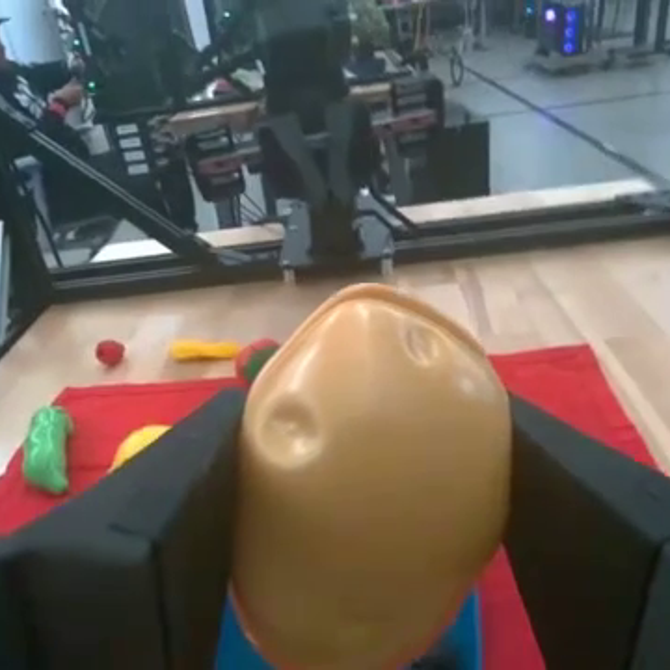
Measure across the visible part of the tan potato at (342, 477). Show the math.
Real size ~ 3.9 cm
Endpoints: (241, 471), (506, 487)
Apparent size = sqrt((506 - 241)**2 + (487 - 471)**2) = 265 px
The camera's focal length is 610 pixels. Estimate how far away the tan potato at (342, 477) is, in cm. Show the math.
Distance = focal length * real size / apparent size = 610 * 3.9 / 265 = 9.0 cm
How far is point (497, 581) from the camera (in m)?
0.31
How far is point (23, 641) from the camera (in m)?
0.04
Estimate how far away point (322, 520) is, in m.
0.08
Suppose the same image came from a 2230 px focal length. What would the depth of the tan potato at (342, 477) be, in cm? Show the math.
Distance = focal length * real size / apparent size = 2230 * 3.9 / 265 = 32.8 cm
